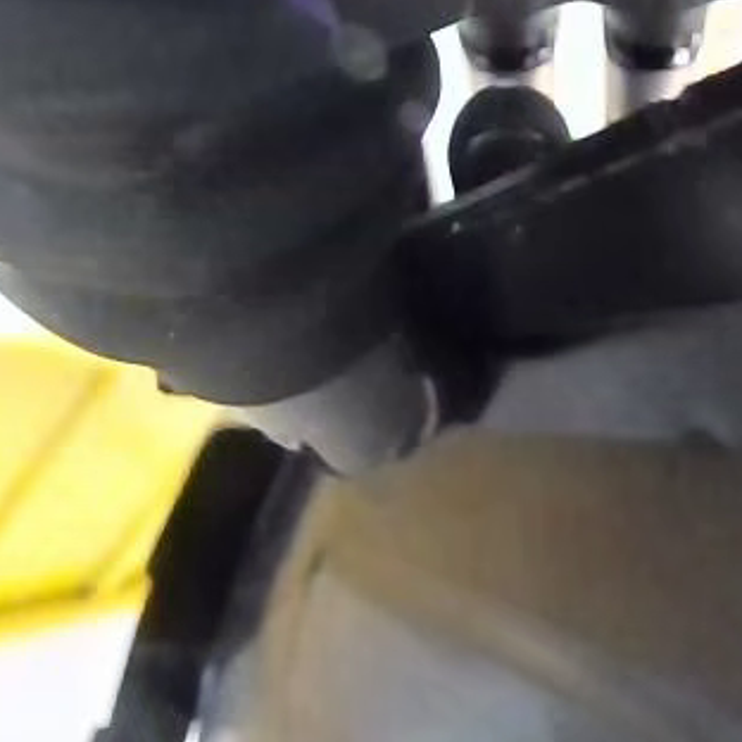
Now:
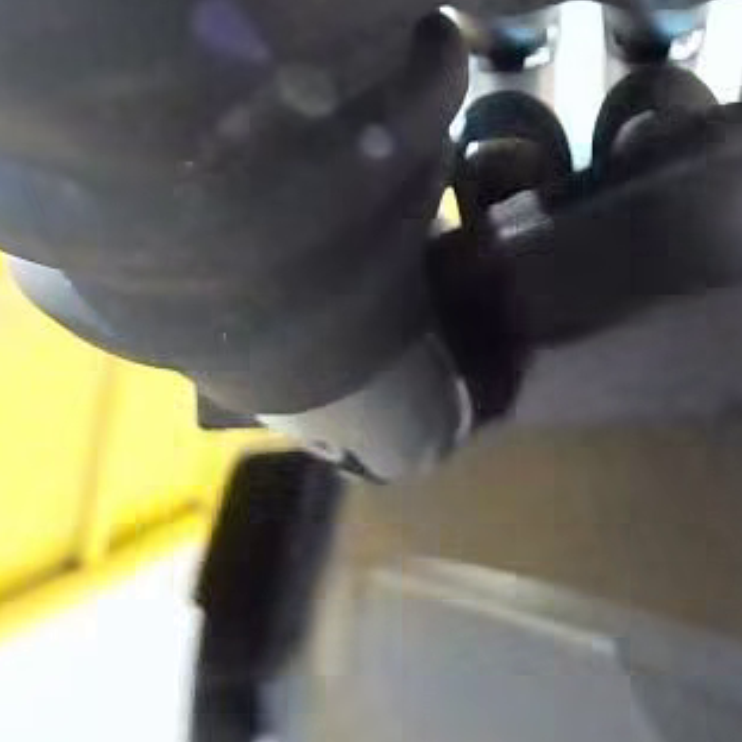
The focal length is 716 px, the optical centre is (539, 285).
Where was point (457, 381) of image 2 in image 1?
on the gripper
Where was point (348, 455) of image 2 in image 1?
on the gripper
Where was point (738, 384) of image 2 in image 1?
moved
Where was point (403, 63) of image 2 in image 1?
on the gripper
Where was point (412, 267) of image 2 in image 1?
on the gripper
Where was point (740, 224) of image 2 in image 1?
moved
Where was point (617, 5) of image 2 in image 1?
on the gripper
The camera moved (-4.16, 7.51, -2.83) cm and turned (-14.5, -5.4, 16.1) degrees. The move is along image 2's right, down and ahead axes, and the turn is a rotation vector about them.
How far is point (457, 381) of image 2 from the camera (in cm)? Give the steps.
Same point in image 1: it moves with the camera, so can't triangulate
Depth by eye ≈ 9.6 cm
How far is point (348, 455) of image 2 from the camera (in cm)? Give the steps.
Same point in image 1: it moves with the camera, so can't triangulate
Depth by eye ≈ 8.8 cm
